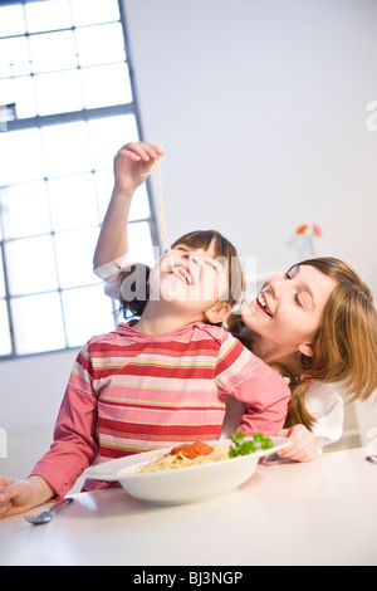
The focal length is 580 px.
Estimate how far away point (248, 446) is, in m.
0.750
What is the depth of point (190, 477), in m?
0.688
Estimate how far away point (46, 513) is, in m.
0.730
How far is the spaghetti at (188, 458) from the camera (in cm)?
75.5
